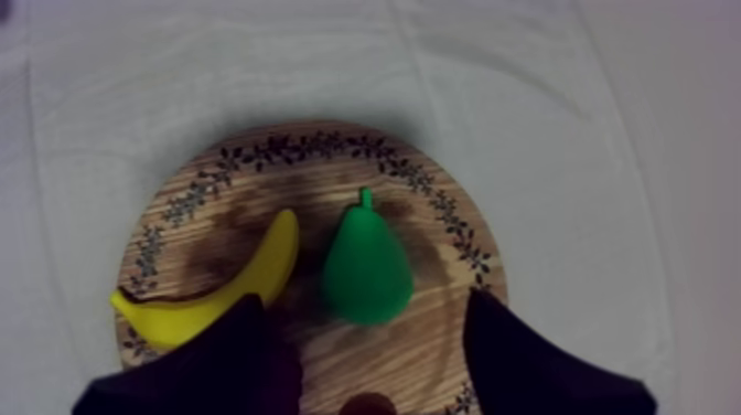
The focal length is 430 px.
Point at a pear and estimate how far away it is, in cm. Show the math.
Location: (366, 278)
Edge pixels: (338, 230), (391, 318)
Apparent size = √((391 - 338)² + (318 - 230)²) = 103 px
True size ≈ 6.8 cm
Depth = focal length × true size / apparent size = 430 × 6.8 / 103 = 28.4 cm
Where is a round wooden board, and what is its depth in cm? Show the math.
Location: (297, 166)
Edge pixels: (290, 339), (420, 152)
Apparent size = √((420 - 290)² + (339 - 152)²) = 228 px
True size ≈ 17.1 cm
Depth = focal length × true size / apparent size = 430 × 17.1 / 228 = 32.3 cm
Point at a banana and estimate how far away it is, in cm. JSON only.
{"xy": [168, 323], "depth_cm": 24.8}
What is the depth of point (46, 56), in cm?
26.1
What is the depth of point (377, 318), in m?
0.275
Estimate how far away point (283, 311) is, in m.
0.299
